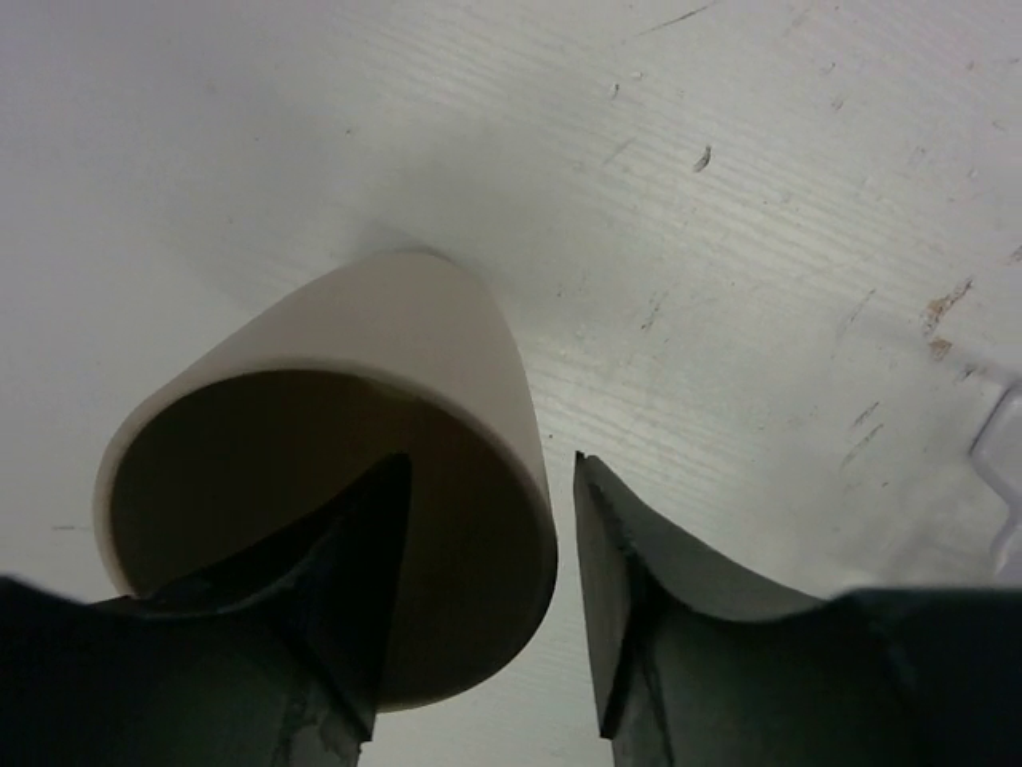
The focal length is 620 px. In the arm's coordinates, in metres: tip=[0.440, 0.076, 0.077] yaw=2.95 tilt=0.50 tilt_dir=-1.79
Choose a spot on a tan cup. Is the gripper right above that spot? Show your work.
Tan cup: pixel (316, 422)
Spot straight below the gripper: (491, 400)
Gap right in the picture ≈ -0.050 m
Gap up in the picture ≈ 0.004 m
Picture right, in the arm's axes = (cos(yaw), sin(yaw)) = (cos(2.95), sin(2.95)) = (-0.982, 0.190)
Picture up, in the arm's axes = (-sin(yaw), cos(yaw)) = (-0.190, -0.982)
Move = gap right * picture right + gap up * picture up = -0.050 * (-0.982, 0.190) + 0.004 * (-0.190, -0.982) = (0.048, -0.013) m
Goal = tip + move = (0.440, 0.076) + (0.048, -0.013) = (0.488, 0.063) m
Length of the move = sqrt(0.048^2 + (-0.013)^2) = 0.050 m
Lined up (within 0.02 m)? 0.050 >= 0.02, so no
